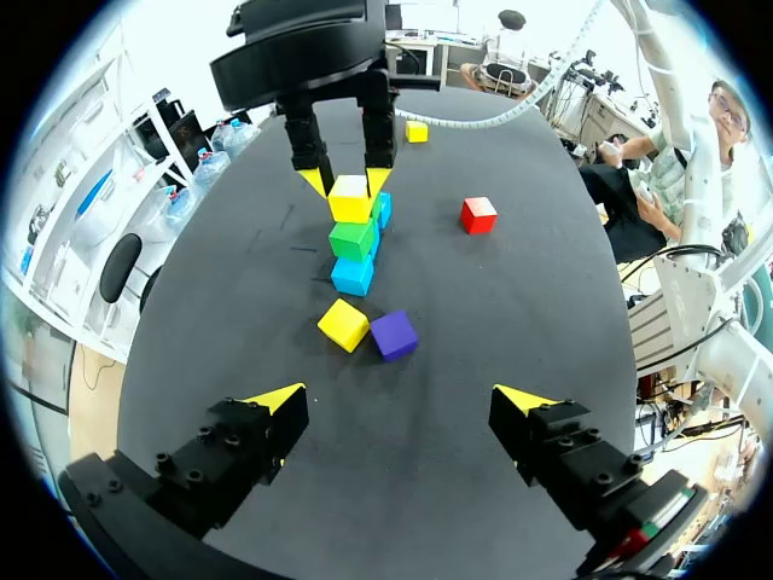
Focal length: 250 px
<question>Depth estimate for the purple cube @ <395, 335>, please. A rough figure will do. Reply in plain English.</question>
<answer>Maybe 200 millimetres.</answer>
<question>Is the breadth of the purple cube @ <395, 335> smaller than 20 millimetres? Answer yes or no.</question>
<answer>No.</answer>
<question>From where this photo was taken, how far away is the spare yellow cube @ <344, 324>? A rough figure will do. Reply in plain English.</question>
<answer>That's 203 millimetres.</answer>
